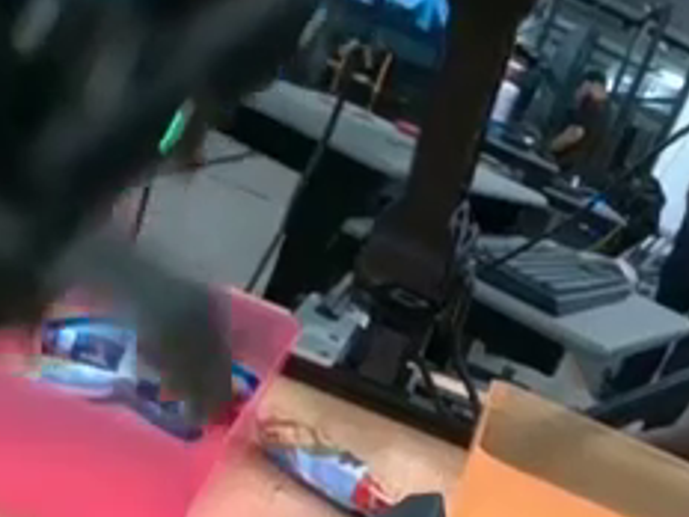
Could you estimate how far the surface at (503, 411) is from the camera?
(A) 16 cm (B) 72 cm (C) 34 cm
B
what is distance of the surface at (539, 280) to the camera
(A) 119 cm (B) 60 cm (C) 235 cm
A
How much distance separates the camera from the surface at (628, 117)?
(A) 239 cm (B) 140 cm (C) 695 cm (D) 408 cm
D
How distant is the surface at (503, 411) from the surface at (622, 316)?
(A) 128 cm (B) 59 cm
B
